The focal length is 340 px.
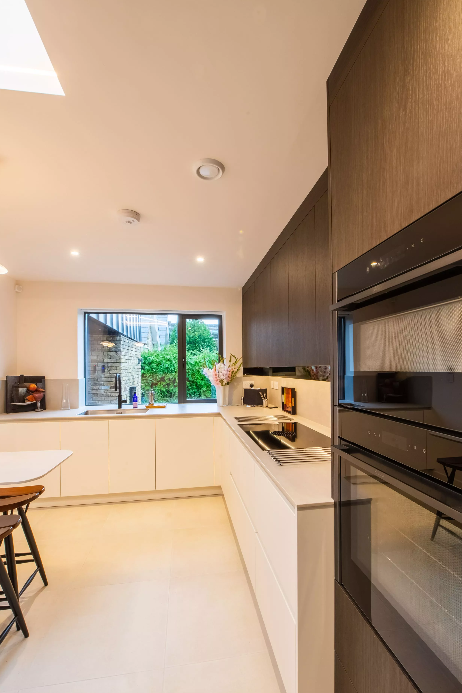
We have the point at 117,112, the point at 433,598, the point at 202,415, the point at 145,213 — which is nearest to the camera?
the point at 433,598

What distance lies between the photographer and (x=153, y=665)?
4.96ft

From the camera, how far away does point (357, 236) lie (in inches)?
39.5

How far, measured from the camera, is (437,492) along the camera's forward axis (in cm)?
67

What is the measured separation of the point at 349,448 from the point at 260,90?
1251 mm

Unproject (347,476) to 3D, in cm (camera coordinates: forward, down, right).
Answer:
(106, 41, 37)

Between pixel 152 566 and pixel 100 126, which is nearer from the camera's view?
pixel 100 126

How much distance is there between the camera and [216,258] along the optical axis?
298 centimetres

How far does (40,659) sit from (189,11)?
2.56 meters

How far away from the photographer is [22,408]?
3.47 meters

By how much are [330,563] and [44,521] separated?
2.82 m

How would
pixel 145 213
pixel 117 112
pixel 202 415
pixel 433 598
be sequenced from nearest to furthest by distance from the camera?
1. pixel 433 598
2. pixel 117 112
3. pixel 145 213
4. pixel 202 415

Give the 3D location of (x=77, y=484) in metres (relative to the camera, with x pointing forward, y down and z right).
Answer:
(3.22, 1.32, -1.46)

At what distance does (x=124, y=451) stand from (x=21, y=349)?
1648 mm

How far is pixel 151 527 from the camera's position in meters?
2.81

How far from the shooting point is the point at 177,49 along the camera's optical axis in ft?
3.43

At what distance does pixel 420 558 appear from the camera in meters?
0.75

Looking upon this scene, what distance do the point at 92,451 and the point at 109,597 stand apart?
1.49 meters

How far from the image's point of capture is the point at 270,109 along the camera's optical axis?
50.4 inches

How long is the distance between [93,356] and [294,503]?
3.47m

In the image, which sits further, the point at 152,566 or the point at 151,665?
the point at 152,566

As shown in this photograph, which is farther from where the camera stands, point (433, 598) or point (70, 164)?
point (70, 164)

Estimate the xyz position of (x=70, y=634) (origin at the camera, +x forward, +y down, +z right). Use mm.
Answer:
(1704, 1461, -812)
